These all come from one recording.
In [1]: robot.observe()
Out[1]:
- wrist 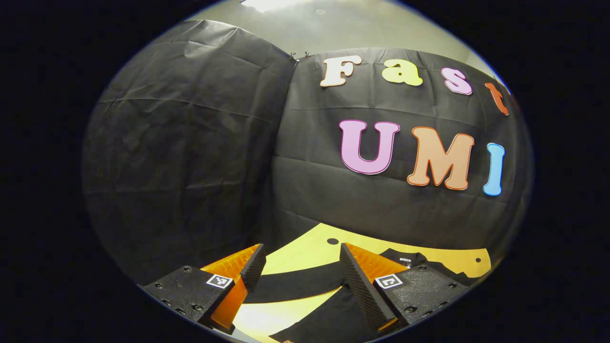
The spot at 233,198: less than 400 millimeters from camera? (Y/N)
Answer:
N
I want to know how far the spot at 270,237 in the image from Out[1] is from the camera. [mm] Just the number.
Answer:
952
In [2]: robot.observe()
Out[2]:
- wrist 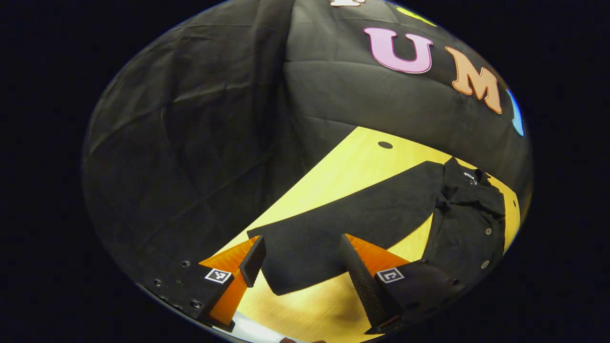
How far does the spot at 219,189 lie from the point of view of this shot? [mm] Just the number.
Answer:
480
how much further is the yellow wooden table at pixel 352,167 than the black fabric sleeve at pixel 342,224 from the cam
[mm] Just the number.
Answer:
123
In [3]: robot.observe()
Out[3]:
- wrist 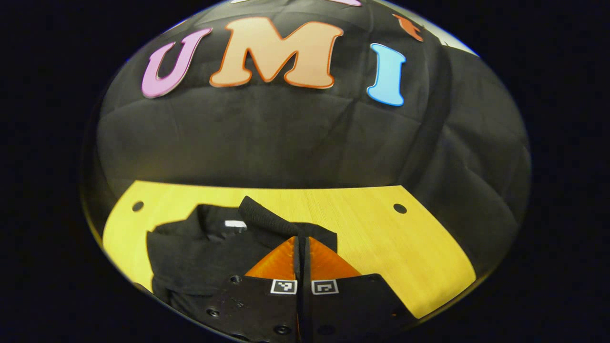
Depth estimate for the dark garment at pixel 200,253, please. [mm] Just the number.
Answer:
198
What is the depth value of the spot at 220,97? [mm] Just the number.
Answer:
309
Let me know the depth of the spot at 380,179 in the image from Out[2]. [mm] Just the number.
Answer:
296
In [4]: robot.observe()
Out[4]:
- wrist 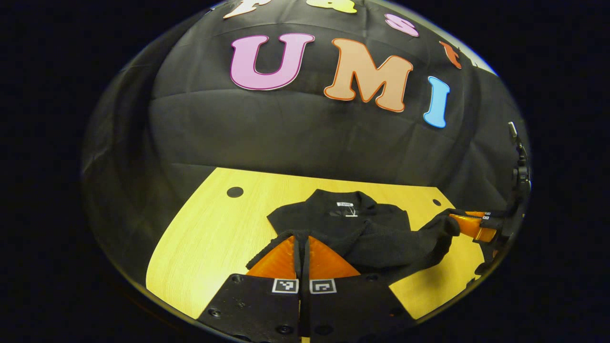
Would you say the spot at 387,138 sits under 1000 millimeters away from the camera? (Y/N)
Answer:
Y
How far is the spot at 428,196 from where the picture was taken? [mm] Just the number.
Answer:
513
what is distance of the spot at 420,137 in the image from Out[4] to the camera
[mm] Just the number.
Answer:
506
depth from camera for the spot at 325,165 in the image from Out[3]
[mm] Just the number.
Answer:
471
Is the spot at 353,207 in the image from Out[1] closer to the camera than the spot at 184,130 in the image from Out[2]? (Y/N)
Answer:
N
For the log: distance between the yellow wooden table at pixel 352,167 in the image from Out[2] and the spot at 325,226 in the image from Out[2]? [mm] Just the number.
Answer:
177
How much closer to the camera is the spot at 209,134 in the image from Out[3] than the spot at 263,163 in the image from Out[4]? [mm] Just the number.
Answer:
226
